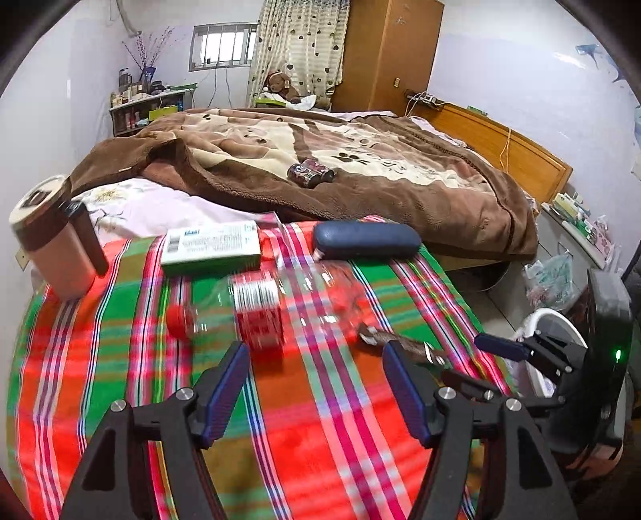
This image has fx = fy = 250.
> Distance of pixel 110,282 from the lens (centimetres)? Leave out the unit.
21.1
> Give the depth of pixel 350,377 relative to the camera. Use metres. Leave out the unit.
0.188
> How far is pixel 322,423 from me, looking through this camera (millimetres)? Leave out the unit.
159
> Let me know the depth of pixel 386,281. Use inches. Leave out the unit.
10.8
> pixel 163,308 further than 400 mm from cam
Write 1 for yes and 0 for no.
0
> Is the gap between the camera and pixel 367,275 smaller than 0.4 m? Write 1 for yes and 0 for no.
1
